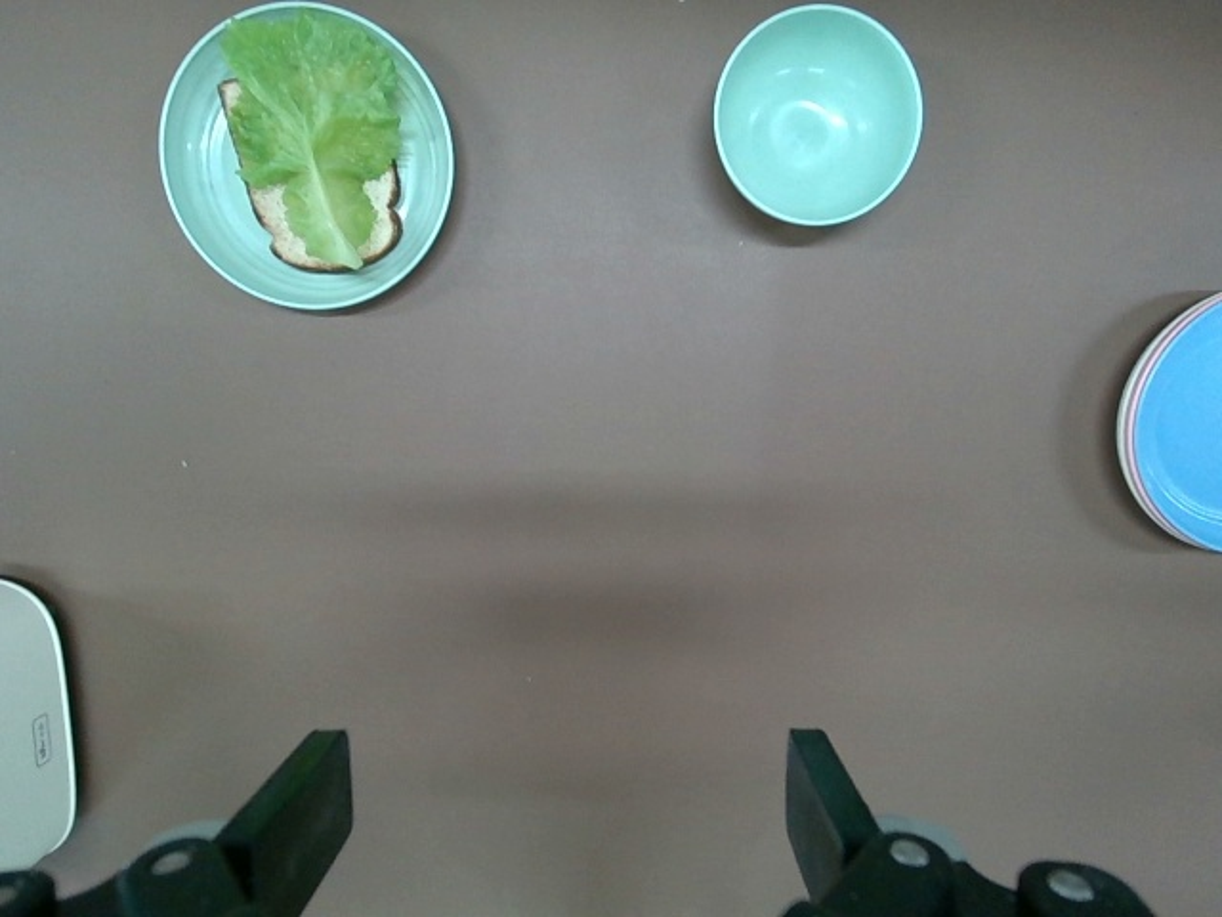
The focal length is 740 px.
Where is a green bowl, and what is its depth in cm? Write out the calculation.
Pixel: (816, 106)
Edge pixels: (715, 114), (921, 114)
Size in pixels = 921 - 715 = 206 px
Physical size: about 13.3 cm
Distance = focal length * physical size / size in pixels = 740 * 13.3 / 206 = 47.8 cm
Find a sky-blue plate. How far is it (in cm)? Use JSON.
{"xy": [205, 191], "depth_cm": 51.5}
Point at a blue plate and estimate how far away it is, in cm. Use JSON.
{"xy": [1177, 419], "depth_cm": 54.2}
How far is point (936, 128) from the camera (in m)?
0.523
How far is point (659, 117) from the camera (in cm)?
52.1
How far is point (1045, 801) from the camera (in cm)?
60.4
